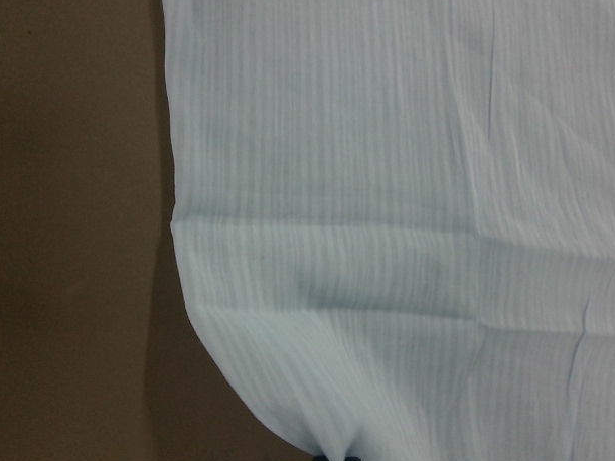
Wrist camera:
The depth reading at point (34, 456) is 0.18 metres.
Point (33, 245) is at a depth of 0.20 metres.
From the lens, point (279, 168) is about 0.22 metres away.
